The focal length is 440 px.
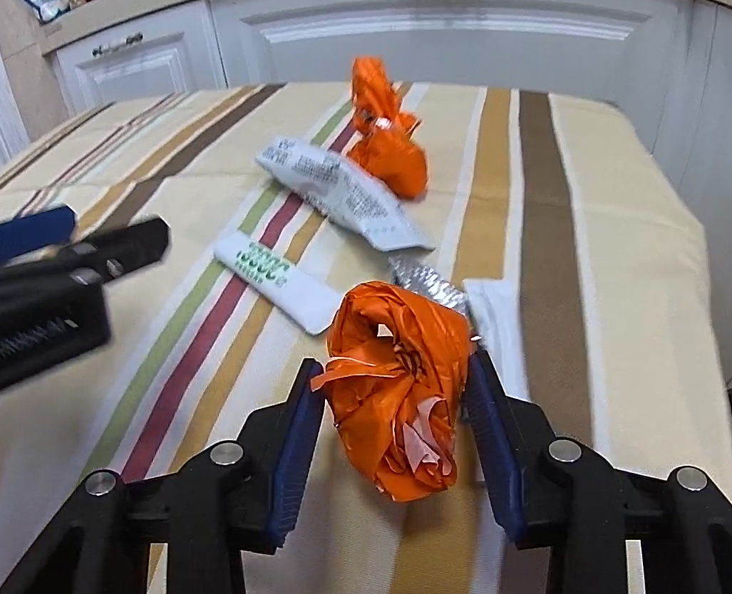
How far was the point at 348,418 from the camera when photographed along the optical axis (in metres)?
0.111

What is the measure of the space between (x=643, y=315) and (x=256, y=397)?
0.554ft

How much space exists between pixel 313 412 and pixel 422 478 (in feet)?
0.101

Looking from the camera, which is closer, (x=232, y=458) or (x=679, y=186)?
(x=232, y=458)

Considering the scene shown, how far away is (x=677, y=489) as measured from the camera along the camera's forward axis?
6.0 centimetres

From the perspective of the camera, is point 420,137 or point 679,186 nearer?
point 420,137

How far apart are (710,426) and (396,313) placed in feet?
0.434

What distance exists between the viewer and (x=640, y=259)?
192 mm

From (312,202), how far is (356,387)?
0.162 metres

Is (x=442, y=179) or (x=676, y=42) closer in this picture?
(x=442, y=179)

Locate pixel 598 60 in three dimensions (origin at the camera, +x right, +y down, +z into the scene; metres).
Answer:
(0.370, -0.376, 0.553)

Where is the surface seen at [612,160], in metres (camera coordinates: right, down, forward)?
(0.175, -0.095, 0.265)

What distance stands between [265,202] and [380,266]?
0.323ft

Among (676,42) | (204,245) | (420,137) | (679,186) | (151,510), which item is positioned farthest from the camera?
(679,186)

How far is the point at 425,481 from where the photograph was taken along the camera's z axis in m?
0.099

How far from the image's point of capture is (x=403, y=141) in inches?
9.04

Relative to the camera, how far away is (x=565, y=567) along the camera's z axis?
0.050m

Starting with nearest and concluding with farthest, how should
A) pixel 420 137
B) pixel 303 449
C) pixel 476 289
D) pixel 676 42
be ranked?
pixel 303 449 → pixel 476 289 → pixel 420 137 → pixel 676 42

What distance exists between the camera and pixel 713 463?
11.3 cm

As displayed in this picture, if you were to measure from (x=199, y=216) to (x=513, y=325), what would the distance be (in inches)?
7.91

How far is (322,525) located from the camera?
0.127m

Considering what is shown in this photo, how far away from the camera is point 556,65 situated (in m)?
0.575

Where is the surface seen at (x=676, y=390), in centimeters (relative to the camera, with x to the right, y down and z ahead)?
(12.1, 4.0, 13.8)
